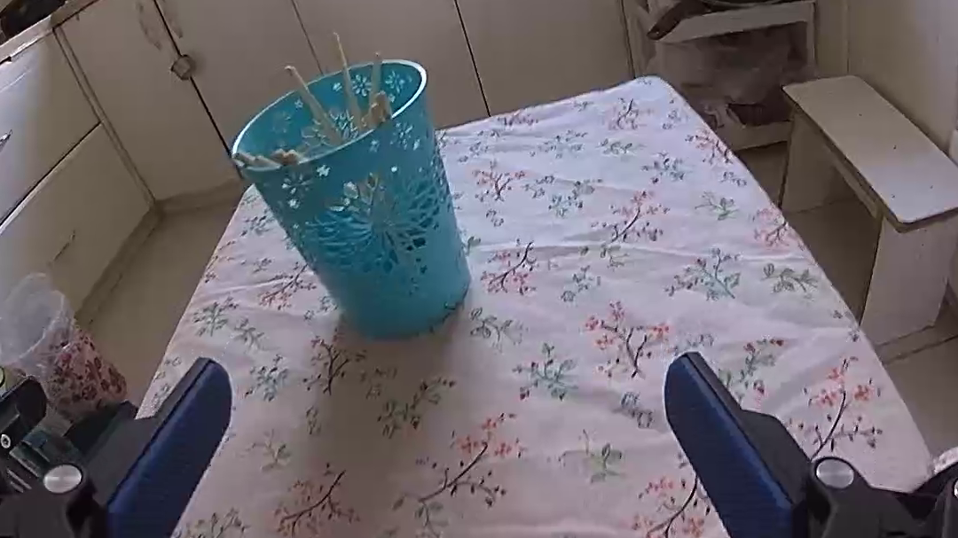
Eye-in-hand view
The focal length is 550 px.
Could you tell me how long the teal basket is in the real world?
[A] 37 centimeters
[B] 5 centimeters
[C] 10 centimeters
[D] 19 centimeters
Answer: D
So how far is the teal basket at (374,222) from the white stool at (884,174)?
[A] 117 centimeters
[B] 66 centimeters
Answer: B
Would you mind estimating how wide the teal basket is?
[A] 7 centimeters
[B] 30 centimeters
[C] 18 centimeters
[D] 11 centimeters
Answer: D
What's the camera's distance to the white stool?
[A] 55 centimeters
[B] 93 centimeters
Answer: A
